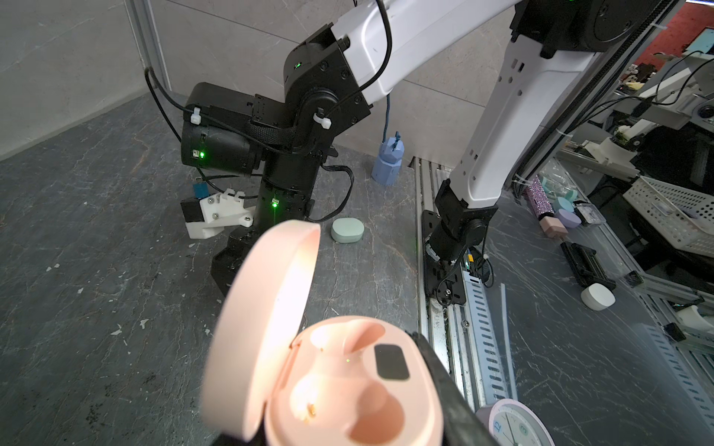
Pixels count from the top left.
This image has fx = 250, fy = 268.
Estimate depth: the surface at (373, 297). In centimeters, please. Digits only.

39.7

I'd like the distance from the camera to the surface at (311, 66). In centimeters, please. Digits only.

19.4

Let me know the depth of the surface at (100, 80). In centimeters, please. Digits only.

54.8

